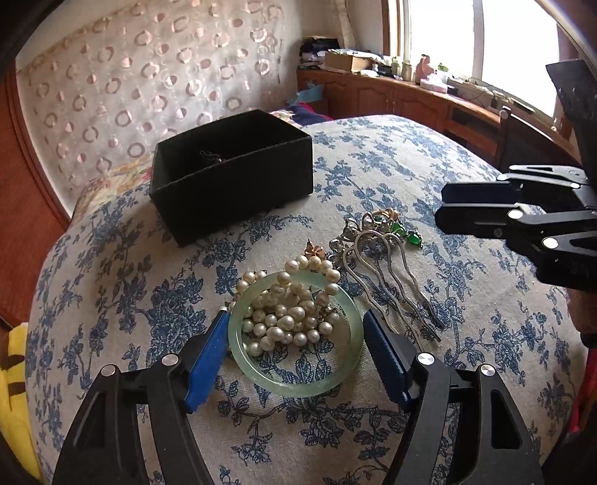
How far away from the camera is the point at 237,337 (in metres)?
0.105

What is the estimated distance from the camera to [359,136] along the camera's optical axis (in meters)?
0.303

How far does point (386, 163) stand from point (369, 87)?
1.472m

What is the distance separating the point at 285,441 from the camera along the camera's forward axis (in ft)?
0.269

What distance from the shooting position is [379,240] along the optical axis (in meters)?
0.159

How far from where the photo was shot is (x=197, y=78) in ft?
4.678

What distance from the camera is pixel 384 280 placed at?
14.3cm

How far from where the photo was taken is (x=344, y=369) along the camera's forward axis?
0.101m

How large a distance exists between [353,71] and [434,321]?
5.978ft

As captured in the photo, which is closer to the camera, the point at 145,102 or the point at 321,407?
the point at 321,407

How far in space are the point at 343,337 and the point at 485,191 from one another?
5.13 inches

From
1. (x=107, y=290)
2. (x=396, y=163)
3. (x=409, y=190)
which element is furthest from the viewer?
(x=396, y=163)

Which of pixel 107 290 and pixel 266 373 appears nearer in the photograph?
pixel 266 373

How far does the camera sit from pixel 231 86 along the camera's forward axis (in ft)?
5.323

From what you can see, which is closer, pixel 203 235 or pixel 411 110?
pixel 203 235

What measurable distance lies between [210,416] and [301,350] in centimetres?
6.5

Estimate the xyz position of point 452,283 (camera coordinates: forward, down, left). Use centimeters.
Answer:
(13.6, 2.8, -10.9)

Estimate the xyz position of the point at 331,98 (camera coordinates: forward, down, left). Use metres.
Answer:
(1.639, -1.202, -0.269)

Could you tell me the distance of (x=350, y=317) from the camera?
11.7 cm

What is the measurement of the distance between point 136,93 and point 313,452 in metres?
2.162

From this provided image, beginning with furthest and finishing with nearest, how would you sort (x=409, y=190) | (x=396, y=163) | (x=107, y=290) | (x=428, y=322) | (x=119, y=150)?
(x=119, y=150), (x=396, y=163), (x=409, y=190), (x=107, y=290), (x=428, y=322)

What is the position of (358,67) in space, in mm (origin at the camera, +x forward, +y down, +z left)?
(1317, -1313, -444)

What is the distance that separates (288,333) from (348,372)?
0.038 m
